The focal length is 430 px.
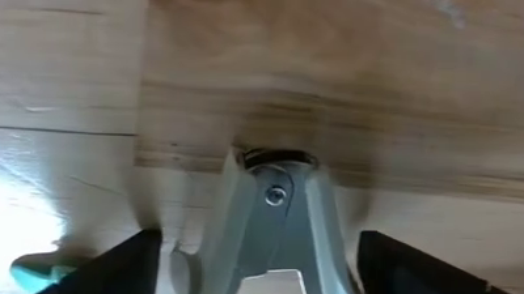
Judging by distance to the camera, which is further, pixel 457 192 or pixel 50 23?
pixel 457 192

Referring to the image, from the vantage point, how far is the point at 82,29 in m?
0.065

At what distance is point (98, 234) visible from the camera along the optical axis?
0.097 m

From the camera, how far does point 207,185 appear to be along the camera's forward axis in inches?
3.55

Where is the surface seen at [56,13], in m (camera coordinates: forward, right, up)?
(0.063, -0.031, 0.020)

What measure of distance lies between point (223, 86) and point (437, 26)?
37 millimetres

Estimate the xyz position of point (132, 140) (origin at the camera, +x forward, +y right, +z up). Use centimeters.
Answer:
(8.0, -2.5, 0.1)

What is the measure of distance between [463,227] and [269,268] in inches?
2.25

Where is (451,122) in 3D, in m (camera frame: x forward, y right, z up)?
(0.089, 0.038, 0.005)

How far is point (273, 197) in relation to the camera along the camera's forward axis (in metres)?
0.085

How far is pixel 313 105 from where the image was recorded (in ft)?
0.267

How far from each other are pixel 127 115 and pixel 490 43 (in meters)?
0.065

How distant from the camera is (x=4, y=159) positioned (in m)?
0.079

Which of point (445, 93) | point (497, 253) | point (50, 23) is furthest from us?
point (497, 253)

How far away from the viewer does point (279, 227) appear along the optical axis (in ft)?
0.285

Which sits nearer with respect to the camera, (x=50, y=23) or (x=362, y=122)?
(x=50, y=23)

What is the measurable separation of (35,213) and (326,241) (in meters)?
0.064

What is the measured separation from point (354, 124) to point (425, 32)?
21 millimetres

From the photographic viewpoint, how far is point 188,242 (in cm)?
10.2

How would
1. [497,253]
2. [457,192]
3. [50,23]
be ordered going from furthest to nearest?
[497,253] → [457,192] → [50,23]

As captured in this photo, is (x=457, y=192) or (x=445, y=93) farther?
(x=457, y=192)

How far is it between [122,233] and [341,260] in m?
0.051

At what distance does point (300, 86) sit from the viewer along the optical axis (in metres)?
0.078
